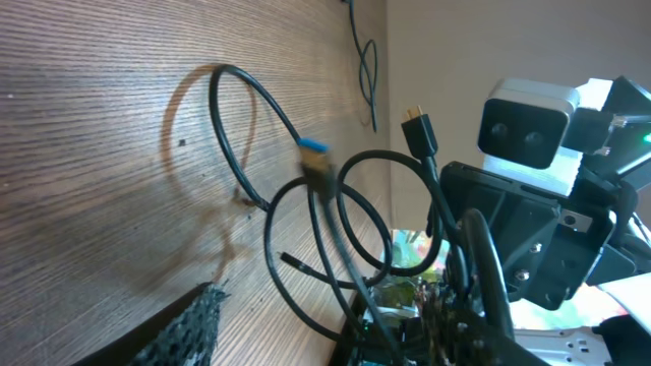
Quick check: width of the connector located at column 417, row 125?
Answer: Side to side, the width of the connector located at column 417, row 125 is about 12mm.
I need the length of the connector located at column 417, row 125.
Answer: Judging from the image, the connector located at column 417, row 125 is about 25mm long.
